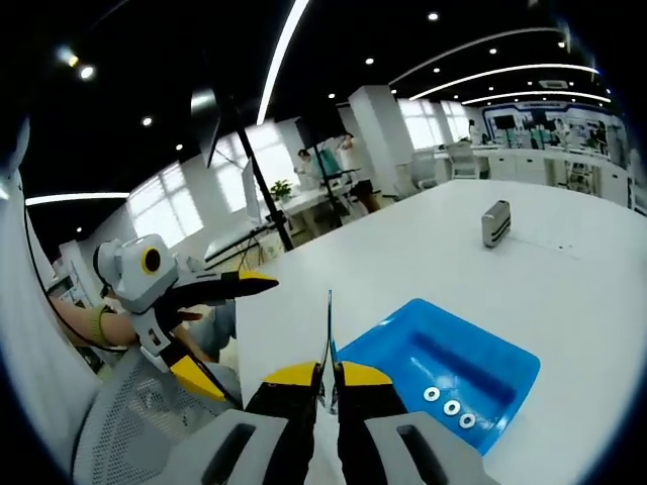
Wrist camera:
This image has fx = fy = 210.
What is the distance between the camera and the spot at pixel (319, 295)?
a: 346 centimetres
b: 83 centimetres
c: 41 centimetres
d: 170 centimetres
c

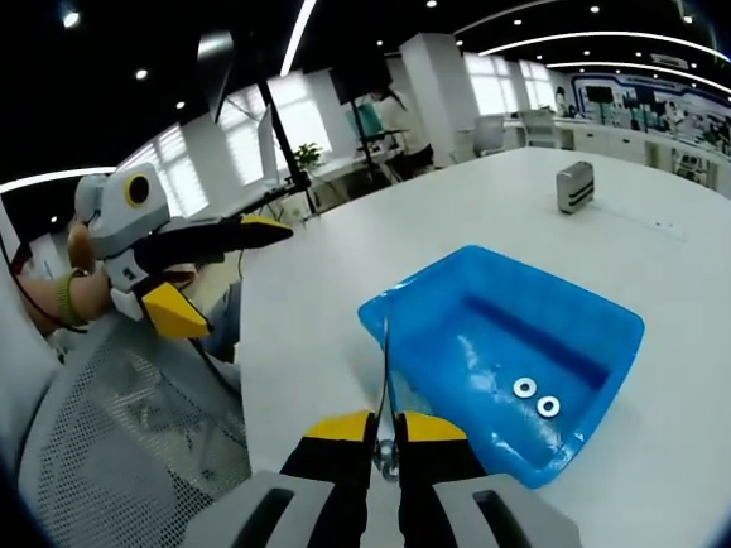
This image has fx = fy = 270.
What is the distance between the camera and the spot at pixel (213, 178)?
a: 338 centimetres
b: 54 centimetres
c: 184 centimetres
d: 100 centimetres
a

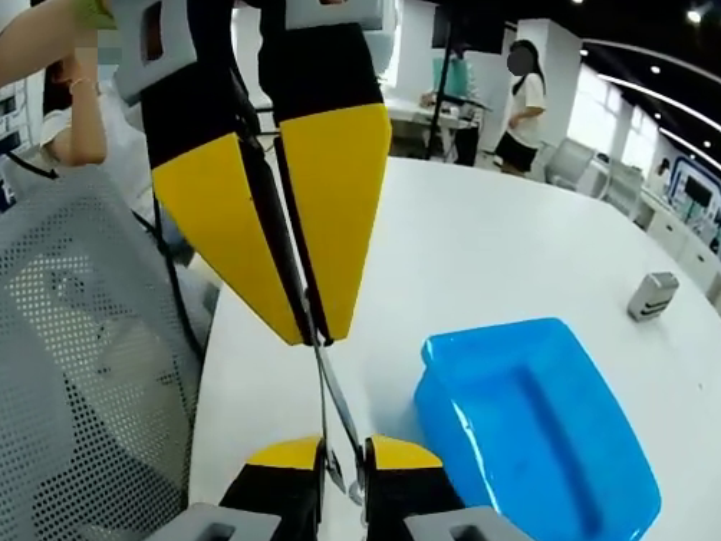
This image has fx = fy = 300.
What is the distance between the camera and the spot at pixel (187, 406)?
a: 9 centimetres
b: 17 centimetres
b

